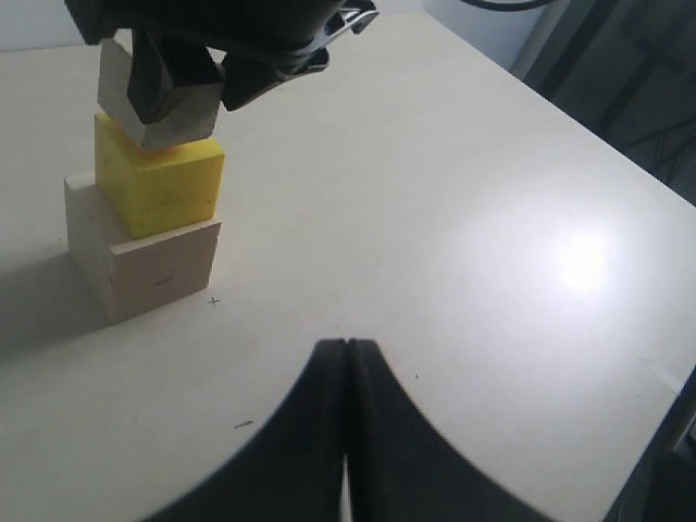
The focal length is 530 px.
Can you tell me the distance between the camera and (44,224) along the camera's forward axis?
43.7cm

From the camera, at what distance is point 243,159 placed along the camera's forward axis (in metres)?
0.57

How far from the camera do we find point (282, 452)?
0.07m

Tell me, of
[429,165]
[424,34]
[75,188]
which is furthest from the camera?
[424,34]

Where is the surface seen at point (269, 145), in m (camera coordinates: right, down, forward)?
(-0.086, -0.103, 0.600)

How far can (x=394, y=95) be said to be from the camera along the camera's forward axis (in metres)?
0.77

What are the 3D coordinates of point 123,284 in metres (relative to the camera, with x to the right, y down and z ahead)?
(-0.152, 0.032, 0.368)

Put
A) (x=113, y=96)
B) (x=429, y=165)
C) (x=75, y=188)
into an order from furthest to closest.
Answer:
1. (x=429, y=165)
2. (x=75, y=188)
3. (x=113, y=96)

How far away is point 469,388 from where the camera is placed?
1.477ft

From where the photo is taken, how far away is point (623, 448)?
1.497 ft

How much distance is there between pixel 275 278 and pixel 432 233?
193mm

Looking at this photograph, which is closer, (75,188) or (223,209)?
(75,188)

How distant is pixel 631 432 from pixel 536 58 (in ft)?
4.09

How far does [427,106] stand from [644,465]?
51.6 centimetres

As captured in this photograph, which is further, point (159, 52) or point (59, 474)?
point (59, 474)

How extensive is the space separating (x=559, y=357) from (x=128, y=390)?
1.232ft

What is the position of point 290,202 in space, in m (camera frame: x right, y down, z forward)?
(-0.056, -0.035, 0.544)

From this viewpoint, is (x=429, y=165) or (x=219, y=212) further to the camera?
(x=429, y=165)

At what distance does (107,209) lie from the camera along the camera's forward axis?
0.36 metres

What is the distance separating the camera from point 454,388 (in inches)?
17.55

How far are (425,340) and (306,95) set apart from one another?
1.235 feet

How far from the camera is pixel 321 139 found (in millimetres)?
637

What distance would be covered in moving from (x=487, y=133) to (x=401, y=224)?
0.28 meters
